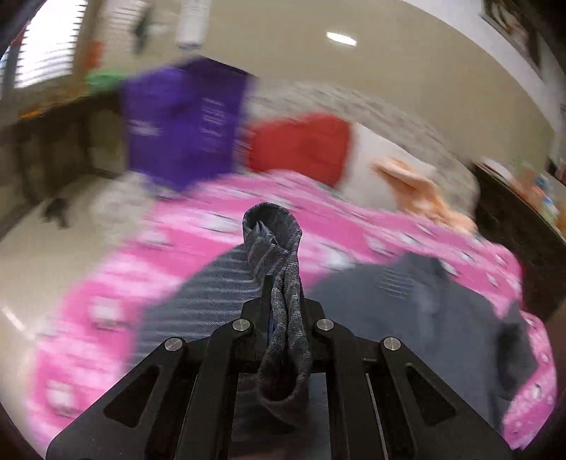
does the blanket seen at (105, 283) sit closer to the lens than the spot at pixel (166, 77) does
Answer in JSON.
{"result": true}

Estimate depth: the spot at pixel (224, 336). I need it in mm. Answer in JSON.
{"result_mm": 72}

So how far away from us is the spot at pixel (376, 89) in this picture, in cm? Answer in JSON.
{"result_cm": 78.9}

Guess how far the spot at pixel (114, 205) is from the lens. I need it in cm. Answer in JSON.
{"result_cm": 43.6}

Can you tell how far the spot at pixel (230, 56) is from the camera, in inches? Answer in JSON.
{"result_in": 35.7}

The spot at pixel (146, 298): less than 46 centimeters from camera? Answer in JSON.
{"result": true}

